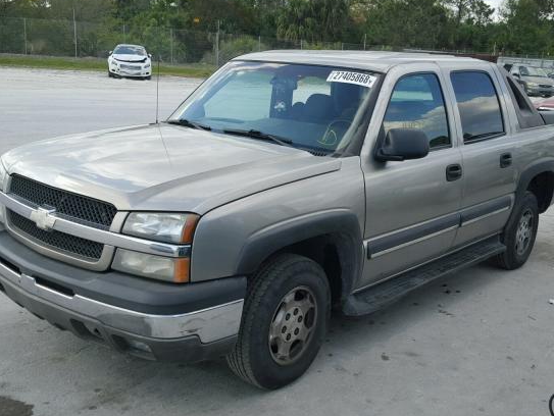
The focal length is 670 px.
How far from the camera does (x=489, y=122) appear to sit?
5163mm

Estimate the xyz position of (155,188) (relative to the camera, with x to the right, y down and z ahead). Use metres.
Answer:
(-0.57, -0.09, 3.15)

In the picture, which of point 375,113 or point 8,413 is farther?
point 375,113

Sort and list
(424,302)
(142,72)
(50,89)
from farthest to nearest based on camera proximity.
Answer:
(142,72) → (50,89) → (424,302)

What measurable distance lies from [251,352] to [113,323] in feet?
2.38

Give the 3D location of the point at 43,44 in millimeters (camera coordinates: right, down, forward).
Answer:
(-13697, -9599, 38959)

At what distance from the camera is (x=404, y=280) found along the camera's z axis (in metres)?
4.46

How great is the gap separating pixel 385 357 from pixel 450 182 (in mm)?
1283

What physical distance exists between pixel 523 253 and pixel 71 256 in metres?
4.25

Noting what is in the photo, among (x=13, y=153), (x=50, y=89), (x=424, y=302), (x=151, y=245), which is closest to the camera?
(x=151, y=245)

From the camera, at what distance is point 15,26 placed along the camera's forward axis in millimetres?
38131

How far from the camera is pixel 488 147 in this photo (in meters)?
4.98

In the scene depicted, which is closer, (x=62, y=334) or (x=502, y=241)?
(x=62, y=334)

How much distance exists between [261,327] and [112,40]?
40827mm

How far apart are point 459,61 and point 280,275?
263cm

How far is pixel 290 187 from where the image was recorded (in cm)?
343

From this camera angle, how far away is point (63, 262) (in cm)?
328

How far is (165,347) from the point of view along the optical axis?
301 centimetres

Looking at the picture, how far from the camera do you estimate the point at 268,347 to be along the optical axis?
136 inches

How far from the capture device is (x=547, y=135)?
5.82 metres

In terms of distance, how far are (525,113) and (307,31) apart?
172ft

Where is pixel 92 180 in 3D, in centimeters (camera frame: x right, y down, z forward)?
(-90, -13, 325)

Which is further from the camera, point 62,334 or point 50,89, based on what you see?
point 50,89
